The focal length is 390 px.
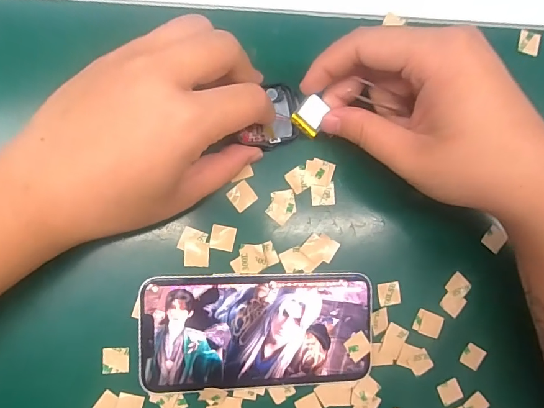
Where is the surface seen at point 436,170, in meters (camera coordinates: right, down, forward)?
(0.083, -0.016, 0.204)

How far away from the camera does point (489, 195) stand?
0.666ft

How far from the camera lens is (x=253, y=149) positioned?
24.0cm

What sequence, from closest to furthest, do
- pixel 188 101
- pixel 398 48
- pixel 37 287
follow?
1. pixel 188 101
2. pixel 398 48
3. pixel 37 287

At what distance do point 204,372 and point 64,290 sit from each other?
0.10 m

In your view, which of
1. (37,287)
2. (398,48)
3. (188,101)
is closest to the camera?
(188,101)

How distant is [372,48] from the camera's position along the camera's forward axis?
0.671 ft

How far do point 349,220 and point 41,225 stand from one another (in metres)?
0.18

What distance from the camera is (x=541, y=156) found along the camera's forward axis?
20.1 centimetres

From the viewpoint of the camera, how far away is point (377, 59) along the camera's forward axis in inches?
8.06

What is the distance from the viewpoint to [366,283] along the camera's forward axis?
0.25 metres

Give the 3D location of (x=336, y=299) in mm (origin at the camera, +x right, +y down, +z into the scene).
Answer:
(41, 61, 249)

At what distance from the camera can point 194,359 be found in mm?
229

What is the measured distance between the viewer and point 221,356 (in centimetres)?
23.2

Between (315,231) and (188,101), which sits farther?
(315,231)

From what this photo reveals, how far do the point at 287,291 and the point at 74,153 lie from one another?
14.1 centimetres

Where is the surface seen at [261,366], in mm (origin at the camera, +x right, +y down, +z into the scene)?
(-7, 101, 236)

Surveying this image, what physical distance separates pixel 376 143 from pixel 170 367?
0.577ft

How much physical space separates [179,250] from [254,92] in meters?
0.10

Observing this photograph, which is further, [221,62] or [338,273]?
[338,273]

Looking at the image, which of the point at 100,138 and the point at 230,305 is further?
the point at 230,305

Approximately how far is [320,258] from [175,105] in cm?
13.5

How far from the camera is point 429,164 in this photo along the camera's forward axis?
20.5 cm
